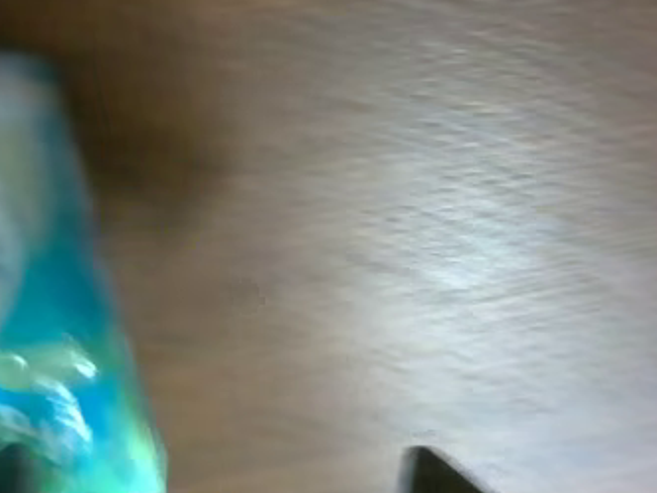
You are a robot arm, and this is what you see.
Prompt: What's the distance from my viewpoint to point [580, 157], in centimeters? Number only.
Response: 13.3

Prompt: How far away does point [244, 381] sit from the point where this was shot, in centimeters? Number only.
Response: 13.6

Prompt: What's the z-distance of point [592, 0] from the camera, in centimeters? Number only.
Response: 11.7

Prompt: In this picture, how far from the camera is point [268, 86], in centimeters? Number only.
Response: 10.5

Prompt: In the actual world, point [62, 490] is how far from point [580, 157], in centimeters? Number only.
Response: 11.1

